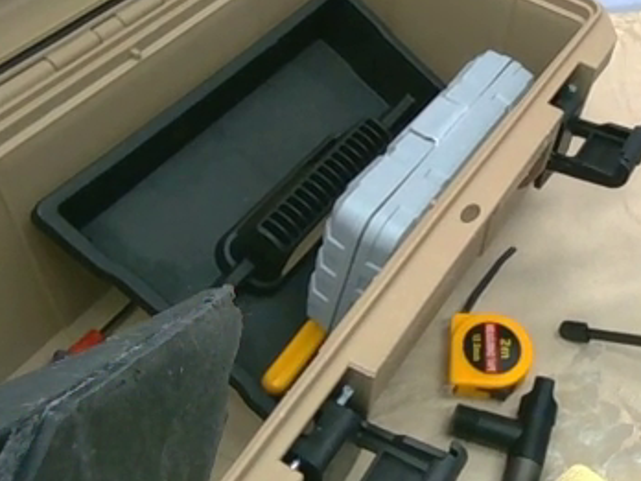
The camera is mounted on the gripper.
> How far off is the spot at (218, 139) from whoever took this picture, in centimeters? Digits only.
56.0
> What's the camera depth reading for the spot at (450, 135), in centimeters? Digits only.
46.6
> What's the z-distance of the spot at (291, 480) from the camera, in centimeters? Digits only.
32.2
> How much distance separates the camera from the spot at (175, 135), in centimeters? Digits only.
52.8
